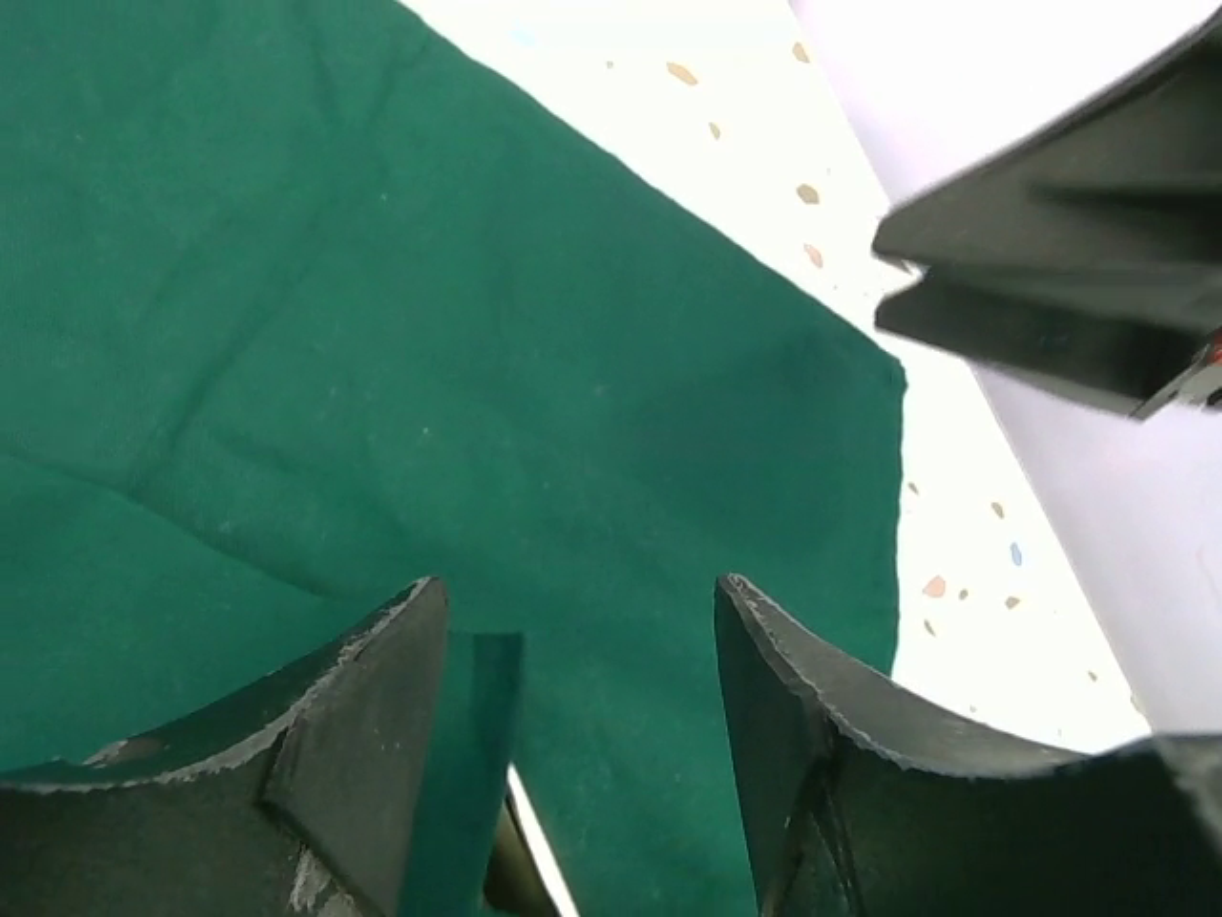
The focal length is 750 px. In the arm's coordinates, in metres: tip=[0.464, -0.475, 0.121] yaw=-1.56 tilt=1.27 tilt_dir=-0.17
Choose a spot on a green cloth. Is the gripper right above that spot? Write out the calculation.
Green cloth: at (350, 333)
Spot straight below the gripper: (489, 623)
Error right in the image ≈ -0.037 m
Error up in the image ≈ 0.095 m
Image right, in the arm's axes = (cos(yaw), sin(yaw)) = (cos(-1.56), sin(-1.56)) = (0.011, -1.000)
Image up, in the arm's axes = (-sin(yaw), cos(yaw)) = (1.000, 0.011)
Move = error right × image right + error up × image up = -0.037 × (0.011, -1.000) + 0.095 × (1.000, 0.011) = (0.095, 0.038) m
Target = tip + move = (0.464, -0.475) + (0.095, 0.038) = (0.559, -0.437) m
Distance to move = √(0.095² + 0.038²) = 0.102 m
Lined up (within 0.02 m)? 0.102 ≥ 0.02, so no
